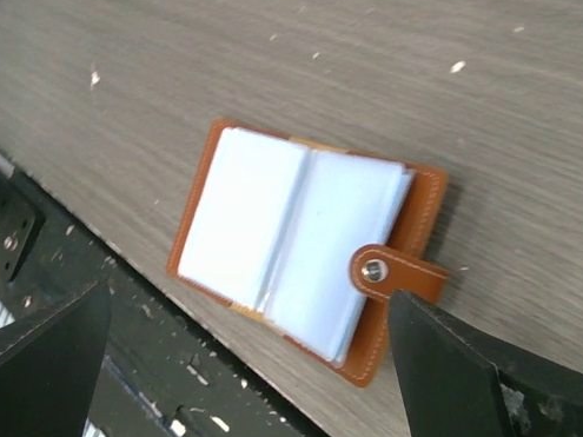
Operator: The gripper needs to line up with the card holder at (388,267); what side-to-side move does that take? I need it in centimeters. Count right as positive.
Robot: +5.7
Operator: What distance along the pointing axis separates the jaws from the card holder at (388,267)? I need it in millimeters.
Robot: 42
